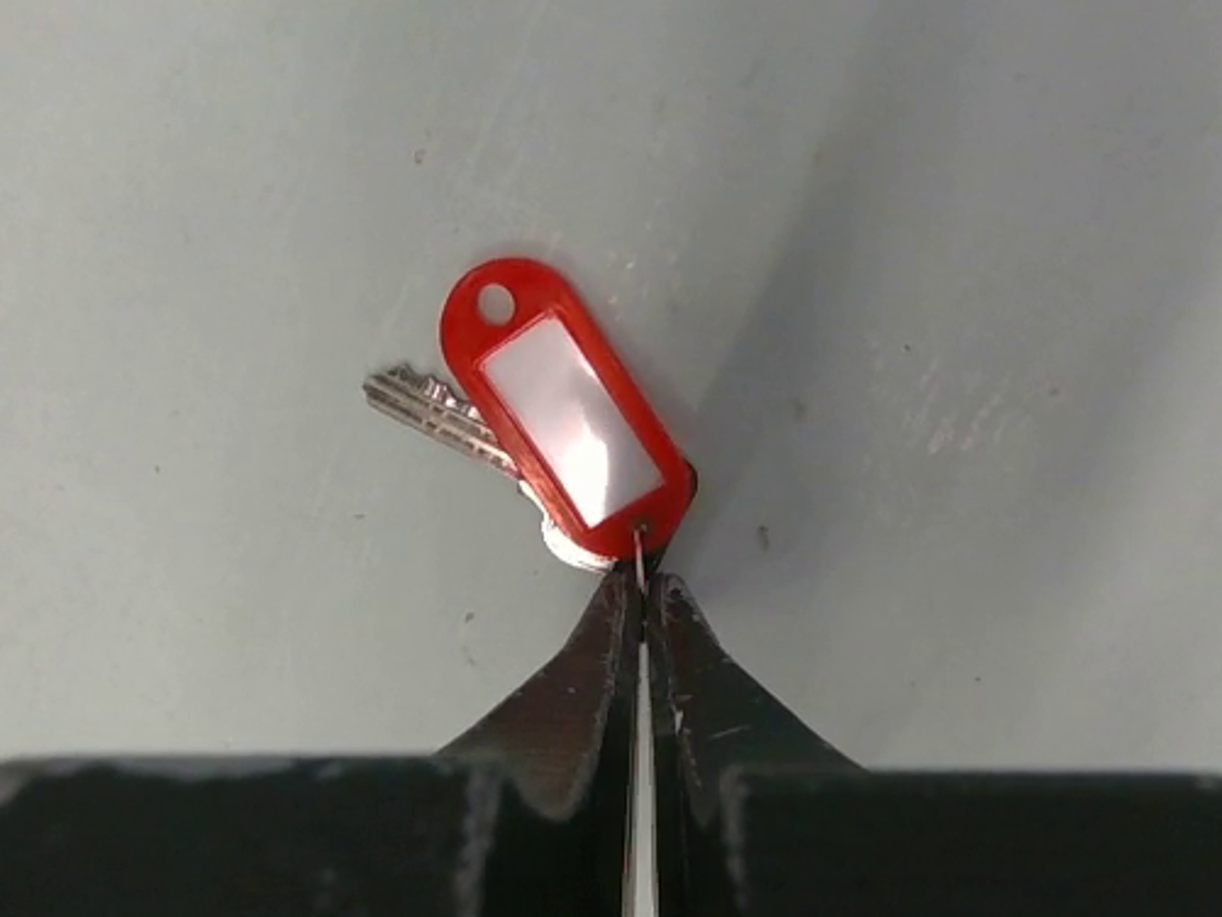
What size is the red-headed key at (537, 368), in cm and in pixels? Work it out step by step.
Physical size ≈ 5.0 cm
Opposite edges: (473, 272), (657, 548)
Size in the image = √((657 - 473)² + (548 - 272)²) = 332 px
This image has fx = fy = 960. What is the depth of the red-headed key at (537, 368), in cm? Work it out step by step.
Distance = focal length × physical size / size in the image = 960 × 5.0 / 332 = 14.5 cm
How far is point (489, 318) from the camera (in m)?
0.141
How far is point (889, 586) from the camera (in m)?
0.148
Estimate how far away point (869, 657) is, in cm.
15.1
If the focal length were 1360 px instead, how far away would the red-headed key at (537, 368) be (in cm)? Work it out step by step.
Distance = focal length × physical size / size in the image = 1360 × 5.0 / 332 = 20.5 cm
